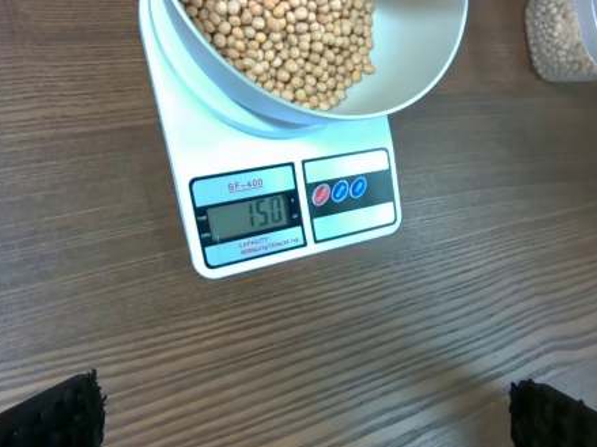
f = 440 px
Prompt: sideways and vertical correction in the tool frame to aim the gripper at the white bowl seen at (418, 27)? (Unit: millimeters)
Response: It's 60 millimeters to the right and 74 millimeters up.

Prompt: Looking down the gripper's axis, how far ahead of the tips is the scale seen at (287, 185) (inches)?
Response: Estimated 7.9 inches.

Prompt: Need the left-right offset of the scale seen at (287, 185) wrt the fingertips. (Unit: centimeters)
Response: It comes to 1.9 centimeters to the left.

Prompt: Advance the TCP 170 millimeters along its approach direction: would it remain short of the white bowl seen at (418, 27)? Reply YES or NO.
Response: YES

